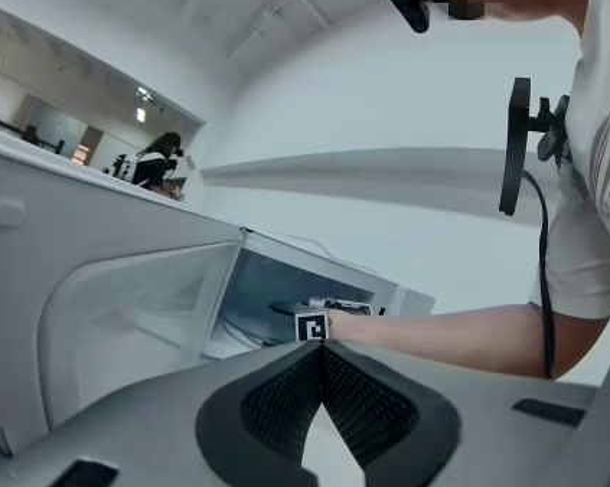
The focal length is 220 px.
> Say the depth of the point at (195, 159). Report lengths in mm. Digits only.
2698
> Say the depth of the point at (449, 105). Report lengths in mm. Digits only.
603
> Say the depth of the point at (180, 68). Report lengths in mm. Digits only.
2173
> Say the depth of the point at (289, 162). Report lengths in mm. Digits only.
1286
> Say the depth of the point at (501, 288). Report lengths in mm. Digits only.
507
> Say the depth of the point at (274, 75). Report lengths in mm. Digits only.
1937
